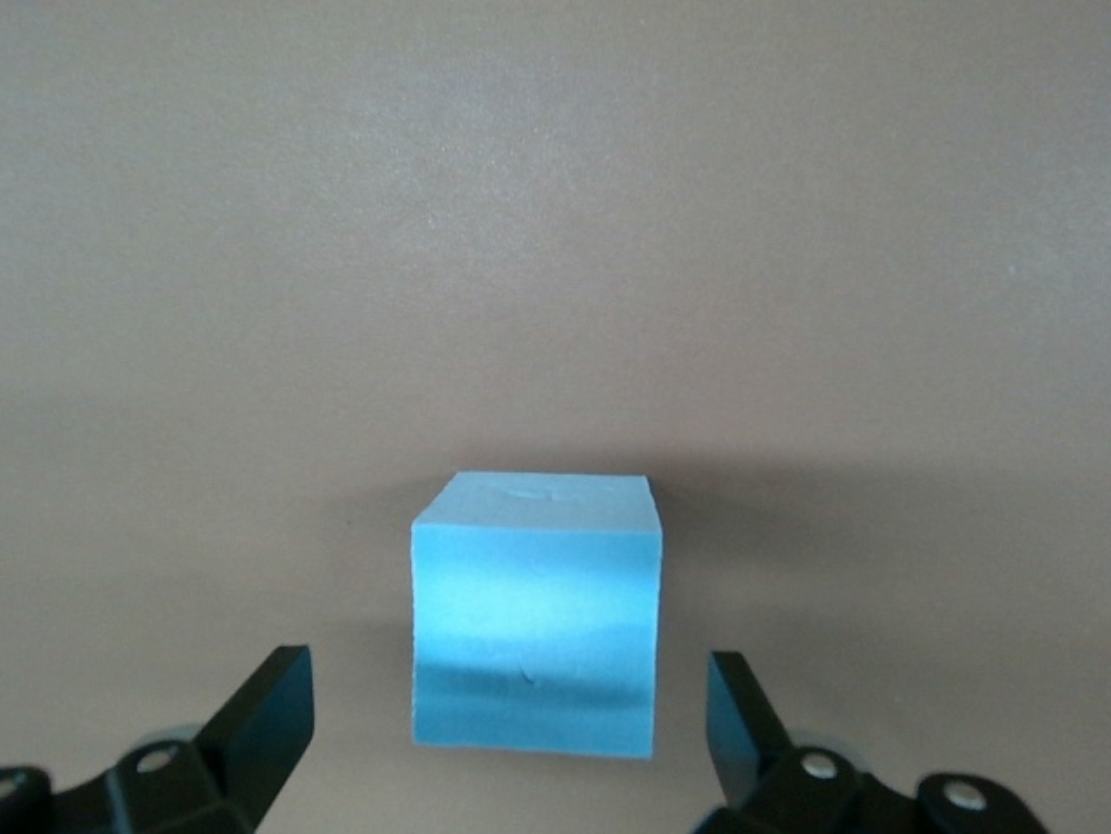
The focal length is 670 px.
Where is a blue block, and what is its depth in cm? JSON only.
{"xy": [533, 565], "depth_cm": 15.5}
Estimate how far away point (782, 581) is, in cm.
22.3
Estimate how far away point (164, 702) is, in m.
0.238
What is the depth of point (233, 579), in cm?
23.1
